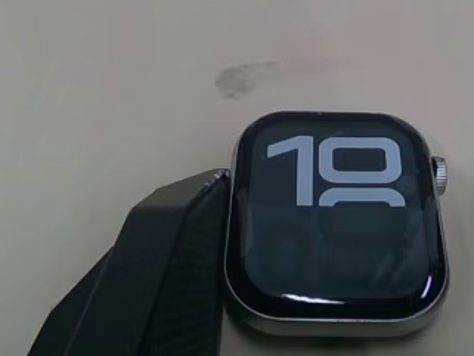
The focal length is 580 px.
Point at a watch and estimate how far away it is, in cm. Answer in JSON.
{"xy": [335, 253], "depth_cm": 8.6}
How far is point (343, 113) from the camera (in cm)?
11.2
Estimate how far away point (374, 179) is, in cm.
9.7
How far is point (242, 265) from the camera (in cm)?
9.0
